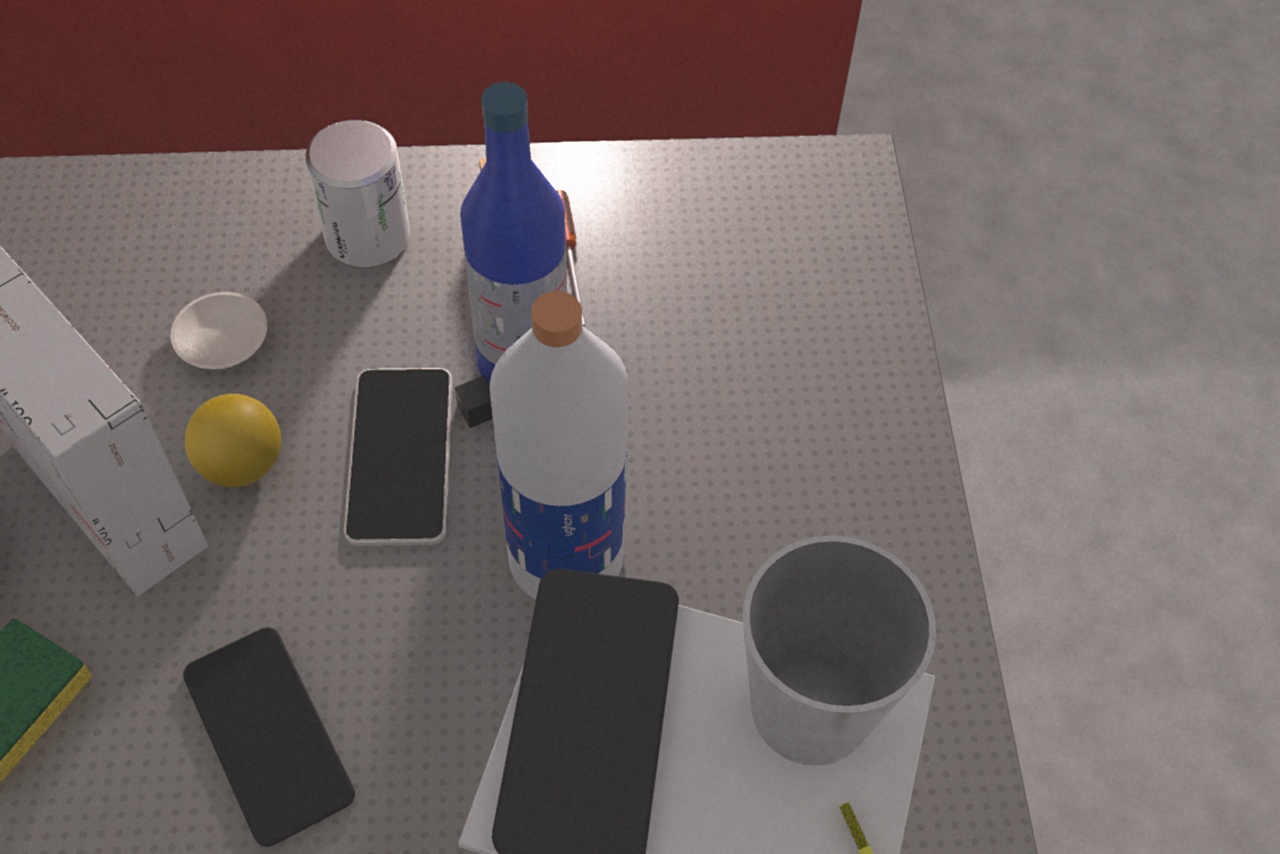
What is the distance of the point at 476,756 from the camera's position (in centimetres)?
105.3

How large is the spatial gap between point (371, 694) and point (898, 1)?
1915 mm

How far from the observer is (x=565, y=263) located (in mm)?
1120

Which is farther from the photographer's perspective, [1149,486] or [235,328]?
[1149,486]

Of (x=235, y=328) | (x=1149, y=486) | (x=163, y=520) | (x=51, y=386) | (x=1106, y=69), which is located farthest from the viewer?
(x=1106, y=69)

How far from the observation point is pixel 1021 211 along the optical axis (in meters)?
2.362

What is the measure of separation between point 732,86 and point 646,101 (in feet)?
0.315

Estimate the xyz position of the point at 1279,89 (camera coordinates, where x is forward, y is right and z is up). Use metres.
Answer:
(2.521, 1.083, 0.572)

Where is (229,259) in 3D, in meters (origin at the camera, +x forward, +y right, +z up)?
(1.285, -0.354, 0.145)

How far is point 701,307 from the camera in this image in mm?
1270

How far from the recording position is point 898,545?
115.2 centimetres

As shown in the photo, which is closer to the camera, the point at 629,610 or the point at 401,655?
the point at 629,610

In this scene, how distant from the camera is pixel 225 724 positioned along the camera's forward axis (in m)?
1.053

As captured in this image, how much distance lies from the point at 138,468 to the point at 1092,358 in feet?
5.172

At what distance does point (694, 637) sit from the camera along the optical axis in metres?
0.765

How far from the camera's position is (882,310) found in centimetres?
127.3

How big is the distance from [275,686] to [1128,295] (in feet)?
5.318
